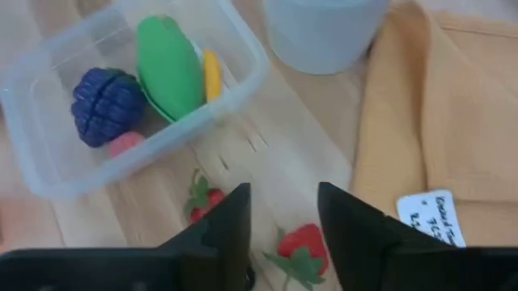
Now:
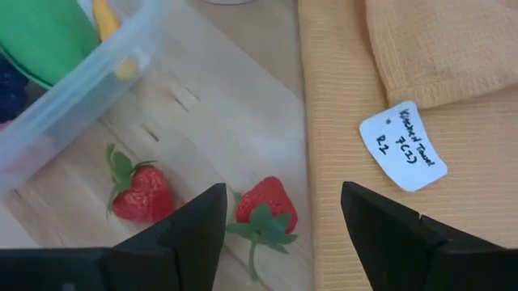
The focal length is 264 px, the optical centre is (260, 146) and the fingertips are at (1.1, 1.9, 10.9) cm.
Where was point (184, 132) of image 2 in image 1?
[249, 168]
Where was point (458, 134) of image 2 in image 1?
[488, 229]
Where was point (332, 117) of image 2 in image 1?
[375, 187]
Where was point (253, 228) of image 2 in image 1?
[291, 264]
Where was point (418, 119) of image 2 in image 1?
[452, 207]
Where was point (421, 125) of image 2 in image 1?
[454, 213]
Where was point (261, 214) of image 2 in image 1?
[301, 254]
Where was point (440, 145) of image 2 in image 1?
[470, 234]
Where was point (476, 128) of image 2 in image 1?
[507, 229]
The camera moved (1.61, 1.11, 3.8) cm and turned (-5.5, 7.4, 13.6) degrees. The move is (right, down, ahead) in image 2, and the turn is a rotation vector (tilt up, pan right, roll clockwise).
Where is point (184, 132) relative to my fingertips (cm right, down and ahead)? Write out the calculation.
Same point in image 1: (249, 168)
Lens distortion: small
Corrected for the turn = (249, 168) rotated by (5.5, -7.4, -13.6) degrees = (217, 149)
Disparity in x = 217 - 184 = 33 px
Pixels from centre = 217 - 260 = -43 px
Depth = (focal length * move right - pixels from centre * move ahead) / disparity = (264 * 1.61 - (-43) * 3.8) / 33 = (425.04 - (-163.4)) / 33 = 588.44 / 33 = 17.8 cm
Right of the camera = (x - centre x) * depth / focal length = (184 - 260) * 17.8 / 264 = -5.1 cm
Down from the camera = (y - centre y) * depth / focal length = (132 - 146) * 17.8 / 264 = -0.9 cm
From the fingertips = (right, down, depth) - fingertips = (-5.1, -0.9, 17.8) - (1.1, 1.9, 10.9) = (-6.2, -2.8, 6.9) cm
Between the fingers? no
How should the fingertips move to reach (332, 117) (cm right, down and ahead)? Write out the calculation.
Same point in image 1: (375, 187)
Lens distortion: small
Corrected for the turn = (375, 187) rotated by (5.5, -7.4, -13.6) degrees = (339, 138)
Disparity in y = 138 - 117 = 21 px
Pixels from centre = 138 - 146 = -8 px
Depth = (focal length * move down - pixels from centre * move ahead) / disparity = (264 * 1.11 - (-8) * 3.8) / 21 = (293.04 - (-30.4)) / 21 = 323.44 / 21 = 15.4 cm
Right of the camera = (x - centre x) * depth / focal length = (332 - 260) * 15.4 / 264 = 4.2 cm
Down from the camera = (y - centre y) * depth / focal length = (117 - 146) * 15.4 / 264 = -1.7 cm
From the fingertips = (right, down, depth) - fingertips = (4.2, -1.7, 15.4) - (1.1, 1.9, 10.9) = (3.1, -3.6, 4.5) cm
Between the fingers? no
